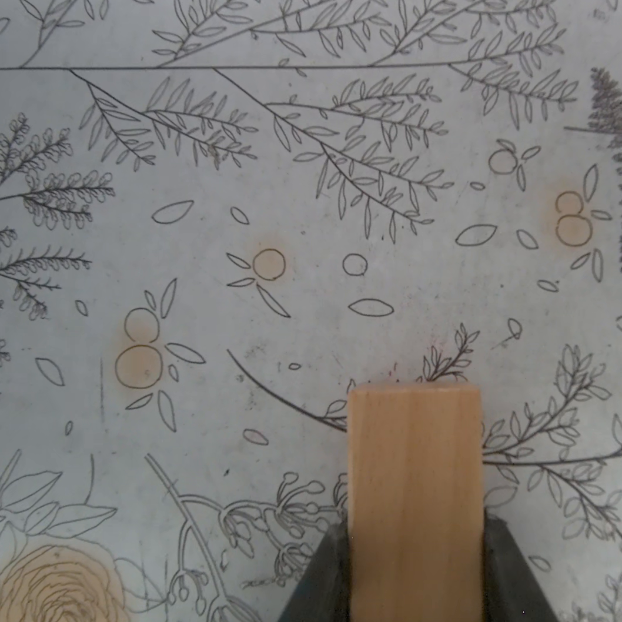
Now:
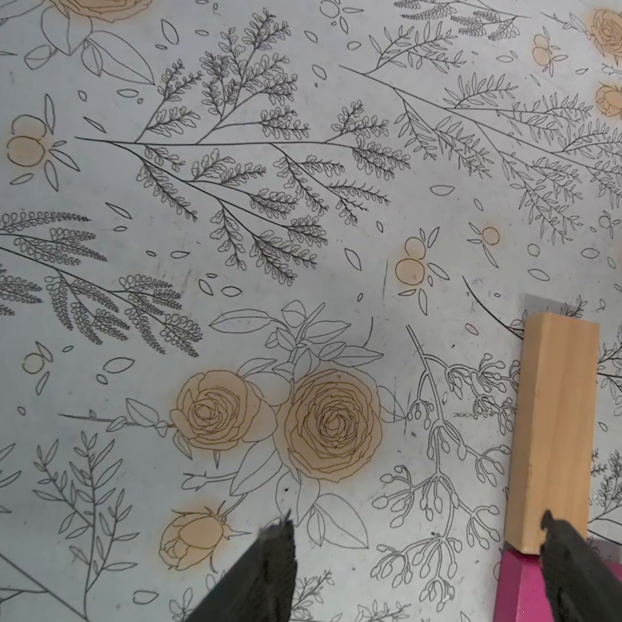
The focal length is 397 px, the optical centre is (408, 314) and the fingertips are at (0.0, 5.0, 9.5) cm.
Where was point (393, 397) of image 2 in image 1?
[142, 572]
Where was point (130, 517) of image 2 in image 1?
out of view
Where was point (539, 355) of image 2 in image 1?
[349, 470]
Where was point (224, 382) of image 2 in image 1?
out of view
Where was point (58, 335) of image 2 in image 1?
out of view
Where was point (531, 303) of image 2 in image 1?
[361, 364]
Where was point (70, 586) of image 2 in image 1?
out of view
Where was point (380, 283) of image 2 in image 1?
[96, 398]
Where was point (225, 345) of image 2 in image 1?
out of view
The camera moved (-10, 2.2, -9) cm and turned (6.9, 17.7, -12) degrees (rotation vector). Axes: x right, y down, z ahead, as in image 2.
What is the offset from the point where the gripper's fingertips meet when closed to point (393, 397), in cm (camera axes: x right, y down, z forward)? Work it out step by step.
In image 1: (142, 572)
Lens distortion: small
Without the rotation = (142, 572) rotated by (-6.9, -17.7, 12) degrees = (-233, 658)
Parallax in x = -233 - 393 = -626 px
Pixels from centre = -233 - 408 = -641 px
Depth = (focal length * move right - pixels from centre * move ahead) / parallax = (397 * (-10) - (-641) * (-9)) / (-626) = (-3970 - 5769) / (-626) = -9739 / (-626) = 15.6 cm
Right of the camera ~ -0.6 cm
Down from the camera ~ 3.1 cm
Offset = (right, down, depth) - fingertips = (-0.6, 3.1, 15.6) - (0.0, 5.0, 9.5) = (-0.6, -1.9, 6.1) cm
Between the fingers? no
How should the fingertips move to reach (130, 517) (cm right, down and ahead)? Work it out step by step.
In image 1: out of view, so can't triangulate
Estimated depth ~ 12.7 cm
Right of the camera ~ -8.9 cm
Down from the camera ~ 6.1 cm
Offset = (right, down, depth) - fingertips = (-8.9, 6.1, 12.7) - (0.0, 5.0, 9.5) = (-8.9, 1.1, 3.2) cm
Between the fingers? no
